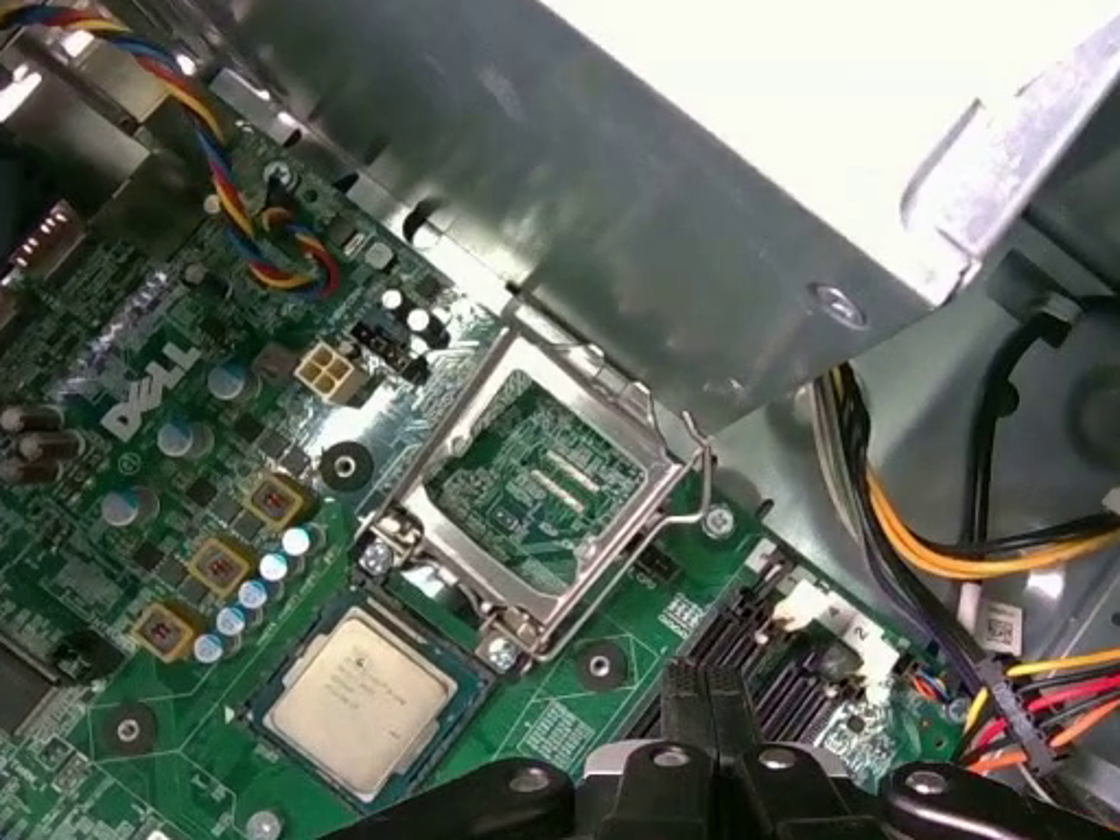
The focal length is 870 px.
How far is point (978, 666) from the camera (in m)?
0.179
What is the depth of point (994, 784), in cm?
10.5
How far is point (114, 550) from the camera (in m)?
0.197
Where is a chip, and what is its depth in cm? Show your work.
Pixel: (222, 563)
Opposite edges: (199, 547), (242, 581)
Size in pixels = sqrt((242 - 199)^2 + (581 - 547)^2) = 55 px
Real size: about 1.2 cm
Depth = focal length * real size / size in pixels = 870 * 1.2 / 55 = 19.0 cm
